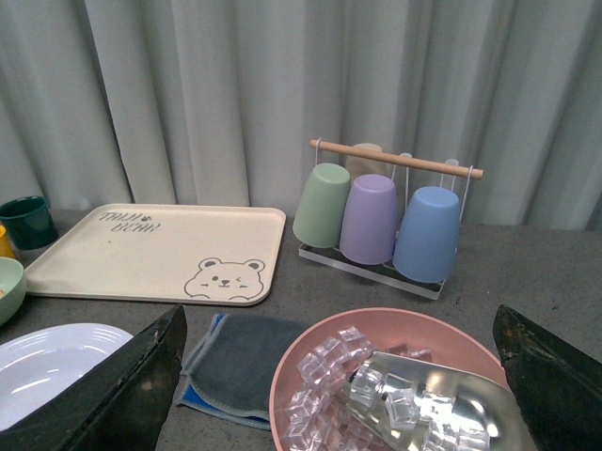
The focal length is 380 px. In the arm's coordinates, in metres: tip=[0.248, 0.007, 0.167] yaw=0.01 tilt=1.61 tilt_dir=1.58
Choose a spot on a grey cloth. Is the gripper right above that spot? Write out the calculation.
Grey cloth: pixel (230, 366)
Going straight down, the gripper lands: below the image
Gap right in the image: about -0.095 m
Gap up in the image: about 0.218 m
Image right, in the arm's axes = (cos(yaw), sin(yaw)) = (cos(0.01), sin(0.01)) = (1.000, 0.010)
Image up, in the arm's axes = (-sin(yaw), cos(yaw)) = (-0.010, 1.000)
Move = gap right * image right + gap up * image up = -0.095 * (1.000, 0.010) + 0.218 * (-0.010, 1.000) = (-0.097, 0.217) m
Goal = tip + move = (0.248, 0.007) + (-0.097, 0.217) = (0.151, 0.224) m
Distance to move = sqrt((-0.097)^2 + 0.217^2) = 0.238 m
Lined up (within 0.02 m)? 0.238 >= 0.02, so no
